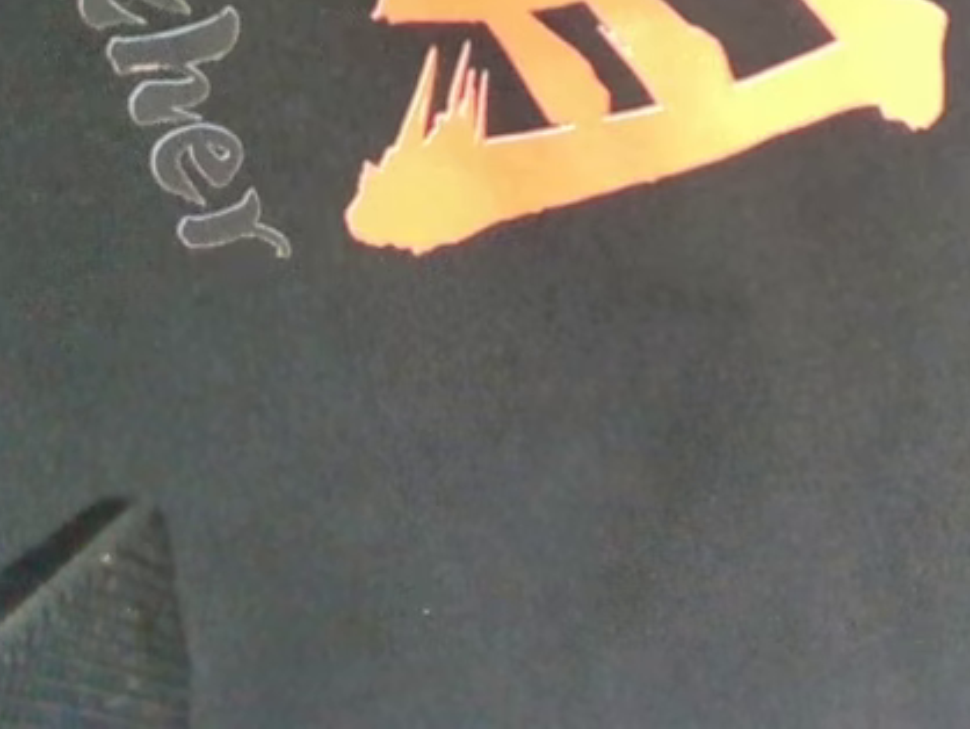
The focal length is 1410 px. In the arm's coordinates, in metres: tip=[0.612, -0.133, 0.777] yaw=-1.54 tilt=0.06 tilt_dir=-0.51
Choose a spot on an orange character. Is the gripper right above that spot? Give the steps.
Orange character: pixel (630, 59)
Going straight down, the gripper lands at: (665, 239)
Gap right in the image: about -0.004 m
Gap up in the image: about 0.024 m
Image right, in the arm's axes = (cos(yaw), sin(yaw)) = (cos(-1.54), sin(-1.54)) = (0.031, -1.000)
Image up, in the arm's axes = (-sin(yaw), cos(yaw)) = (1.000, 0.031)
Move = gap right * image right + gap up * image up = -0.004 * (0.031, -1.000) + 0.024 * (1.000, 0.031) = (0.024, 0.005) m
Target = tip + move = (0.612, -0.133) + (0.024, 0.005) = (0.636, -0.128) m
Distance to move = sqrt(0.024^2 + 0.005^2) = 0.025 m
Lined up (within 0.02 m)? 0.025 >= 0.02, so no
